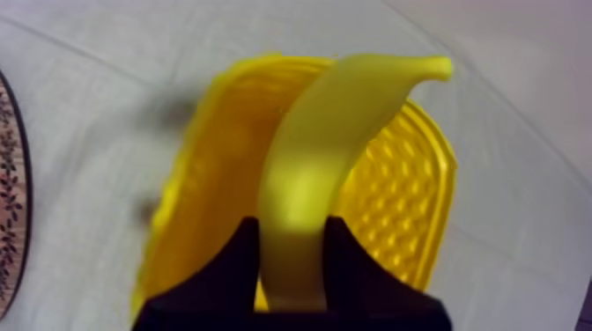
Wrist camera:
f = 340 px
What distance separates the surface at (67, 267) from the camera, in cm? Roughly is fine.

About 23 cm.

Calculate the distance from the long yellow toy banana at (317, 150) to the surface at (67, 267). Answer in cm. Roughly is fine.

About 25 cm.

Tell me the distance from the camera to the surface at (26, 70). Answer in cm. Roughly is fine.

About 22 cm.

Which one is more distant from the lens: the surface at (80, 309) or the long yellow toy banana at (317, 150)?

The surface at (80, 309).

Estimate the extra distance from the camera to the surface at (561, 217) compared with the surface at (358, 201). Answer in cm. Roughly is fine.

About 13 cm.

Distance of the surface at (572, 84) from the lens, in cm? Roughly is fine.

About 33 cm.

